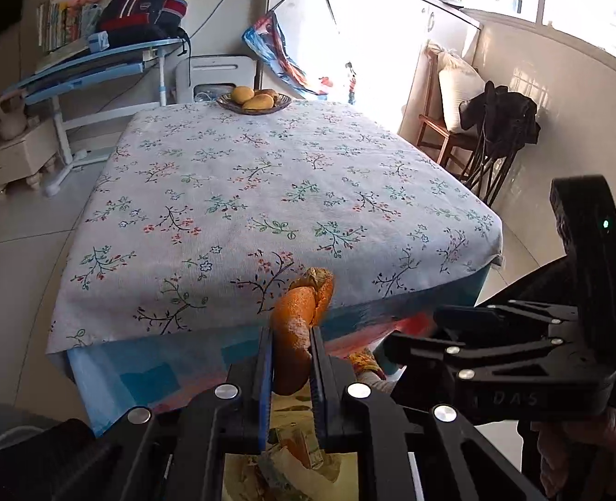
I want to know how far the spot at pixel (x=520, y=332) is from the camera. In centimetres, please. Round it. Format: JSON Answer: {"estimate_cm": 14}
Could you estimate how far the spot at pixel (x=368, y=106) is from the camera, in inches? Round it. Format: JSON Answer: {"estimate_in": 51}
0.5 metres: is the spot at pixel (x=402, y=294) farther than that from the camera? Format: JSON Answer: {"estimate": false}
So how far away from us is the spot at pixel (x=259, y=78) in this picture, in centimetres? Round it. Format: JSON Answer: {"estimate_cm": 110}
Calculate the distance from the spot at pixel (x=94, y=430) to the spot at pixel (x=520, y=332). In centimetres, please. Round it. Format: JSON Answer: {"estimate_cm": 32}
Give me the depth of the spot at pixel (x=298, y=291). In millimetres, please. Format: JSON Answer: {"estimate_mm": 128}
